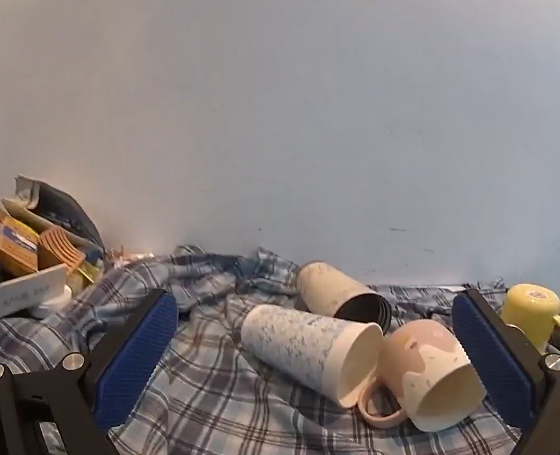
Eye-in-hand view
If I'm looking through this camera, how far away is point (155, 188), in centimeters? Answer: 57.0 cm
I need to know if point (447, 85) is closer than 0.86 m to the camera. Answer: yes
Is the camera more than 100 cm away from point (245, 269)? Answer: no
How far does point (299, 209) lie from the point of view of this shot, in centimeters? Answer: 58.1 cm
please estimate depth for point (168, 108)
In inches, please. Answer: 21.2 in
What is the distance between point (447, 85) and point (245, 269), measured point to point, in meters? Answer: 0.502 m
